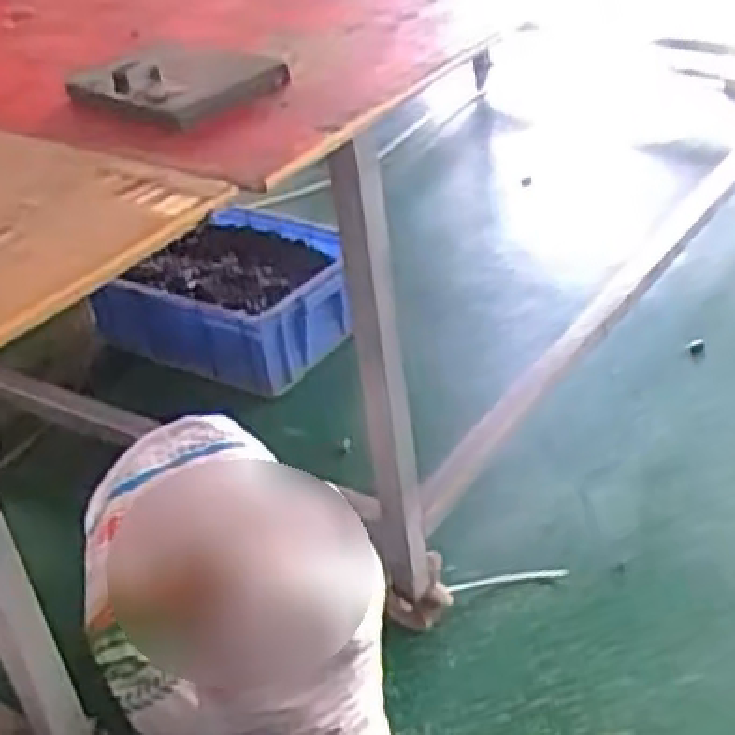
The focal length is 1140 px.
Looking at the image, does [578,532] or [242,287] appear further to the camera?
[242,287]

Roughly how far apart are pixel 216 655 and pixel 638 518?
0.69 meters

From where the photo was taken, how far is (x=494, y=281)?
8.091ft

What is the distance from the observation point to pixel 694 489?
174.2 centimetres

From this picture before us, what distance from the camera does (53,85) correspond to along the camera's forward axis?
128.0 centimetres

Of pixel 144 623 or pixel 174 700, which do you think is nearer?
pixel 174 700

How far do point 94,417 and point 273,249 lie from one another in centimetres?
58.0

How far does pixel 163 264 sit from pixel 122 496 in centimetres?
80.7

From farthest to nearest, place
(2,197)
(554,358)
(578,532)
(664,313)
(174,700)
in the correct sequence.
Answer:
(664,313)
(554,358)
(578,532)
(174,700)
(2,197)

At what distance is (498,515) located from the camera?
1692 millimetres

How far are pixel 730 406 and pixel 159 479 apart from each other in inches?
38.31

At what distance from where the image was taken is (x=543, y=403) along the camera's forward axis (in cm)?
192.0

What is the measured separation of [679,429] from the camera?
1.87 metres

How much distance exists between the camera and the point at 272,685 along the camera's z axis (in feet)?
4.15

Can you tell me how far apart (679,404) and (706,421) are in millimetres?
59

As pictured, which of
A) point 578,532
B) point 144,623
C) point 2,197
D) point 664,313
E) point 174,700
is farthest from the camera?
point 664,313

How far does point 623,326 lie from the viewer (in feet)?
6.95

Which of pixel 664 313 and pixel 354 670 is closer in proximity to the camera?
pixel 354 670

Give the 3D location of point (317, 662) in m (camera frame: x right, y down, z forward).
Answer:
(-0.055, 0.322, 1.238)

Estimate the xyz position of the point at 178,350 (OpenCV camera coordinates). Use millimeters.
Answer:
(-376, -32, 2325)

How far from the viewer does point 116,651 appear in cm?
127.3

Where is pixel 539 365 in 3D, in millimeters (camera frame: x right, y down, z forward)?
(282, -3, 1861)

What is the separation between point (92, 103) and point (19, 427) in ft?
3.20
